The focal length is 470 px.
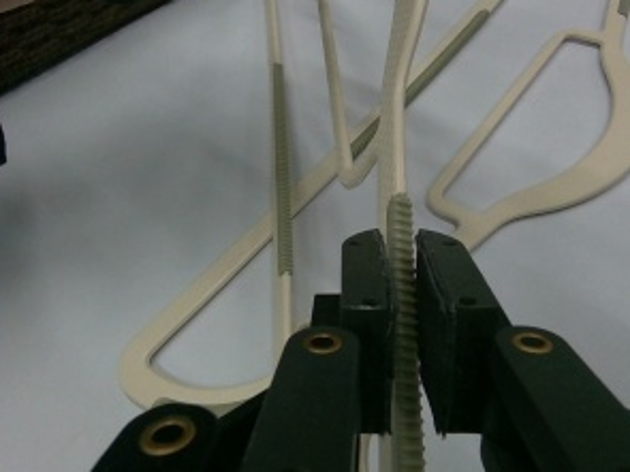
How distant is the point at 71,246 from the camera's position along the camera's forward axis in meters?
0.232

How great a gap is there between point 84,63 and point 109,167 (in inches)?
4.90

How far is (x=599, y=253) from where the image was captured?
170 mm

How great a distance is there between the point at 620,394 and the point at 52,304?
225 mm

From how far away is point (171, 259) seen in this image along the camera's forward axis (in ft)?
0.701

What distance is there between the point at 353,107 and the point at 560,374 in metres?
0.214

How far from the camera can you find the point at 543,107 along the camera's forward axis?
0.735 feet

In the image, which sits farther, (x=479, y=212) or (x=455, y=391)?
(x=479, y=212)

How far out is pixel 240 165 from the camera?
0.243 metres

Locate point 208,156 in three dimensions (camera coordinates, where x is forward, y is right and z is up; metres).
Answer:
(0.252, -0.056, 0.042)

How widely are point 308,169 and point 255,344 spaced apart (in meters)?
0.093

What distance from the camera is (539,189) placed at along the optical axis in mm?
193

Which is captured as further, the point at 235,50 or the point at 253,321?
the point at 235,50

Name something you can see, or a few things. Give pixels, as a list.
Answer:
- ridged bar [402,306]

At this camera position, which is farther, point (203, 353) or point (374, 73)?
point (374, 73)

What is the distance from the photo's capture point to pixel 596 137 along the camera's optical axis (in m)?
0.205

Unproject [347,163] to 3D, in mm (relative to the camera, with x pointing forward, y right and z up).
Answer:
(227, 16, 35)

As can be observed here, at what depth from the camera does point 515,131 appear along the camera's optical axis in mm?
218
